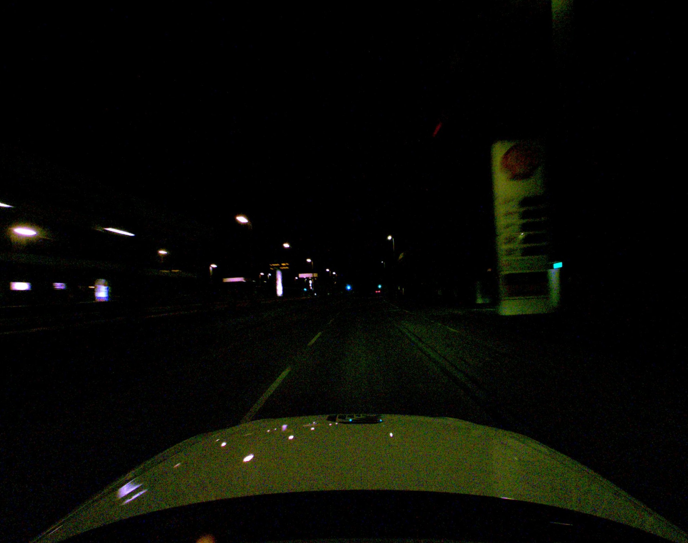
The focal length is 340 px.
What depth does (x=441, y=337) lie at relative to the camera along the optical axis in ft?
29.4

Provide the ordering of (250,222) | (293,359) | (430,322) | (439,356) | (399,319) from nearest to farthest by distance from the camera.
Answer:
(439,356)
(293,359)
(430,322)
(399,319)
(250,222)

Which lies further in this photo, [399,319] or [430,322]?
[399,319]

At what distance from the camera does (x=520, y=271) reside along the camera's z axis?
1110 cm

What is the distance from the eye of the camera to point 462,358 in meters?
6.30

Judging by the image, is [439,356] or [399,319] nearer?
[439,356]

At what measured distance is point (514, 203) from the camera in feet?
36.7

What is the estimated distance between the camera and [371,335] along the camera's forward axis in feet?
36.9

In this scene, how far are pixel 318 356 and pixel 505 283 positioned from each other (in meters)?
7.02

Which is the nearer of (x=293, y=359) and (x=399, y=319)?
(x=293, y=359)

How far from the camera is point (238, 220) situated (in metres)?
16.2

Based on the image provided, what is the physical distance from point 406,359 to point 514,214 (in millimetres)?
7022

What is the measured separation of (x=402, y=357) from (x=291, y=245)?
2091 centimetres

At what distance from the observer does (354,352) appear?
26.6ft

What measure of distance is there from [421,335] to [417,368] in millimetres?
3590

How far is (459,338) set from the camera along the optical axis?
342 inches

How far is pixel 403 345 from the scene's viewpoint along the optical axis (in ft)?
29.1

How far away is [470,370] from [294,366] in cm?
340

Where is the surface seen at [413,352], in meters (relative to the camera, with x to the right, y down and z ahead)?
(1.65, 1.91, 7.86)

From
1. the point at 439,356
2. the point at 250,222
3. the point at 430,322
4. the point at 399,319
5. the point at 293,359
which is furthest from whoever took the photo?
the point at 250,222

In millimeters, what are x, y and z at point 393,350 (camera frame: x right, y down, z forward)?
(1209, 1942, 8161)

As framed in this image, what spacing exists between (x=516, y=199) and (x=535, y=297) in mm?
3284

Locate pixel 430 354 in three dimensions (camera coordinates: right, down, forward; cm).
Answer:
(186, 177, 710)
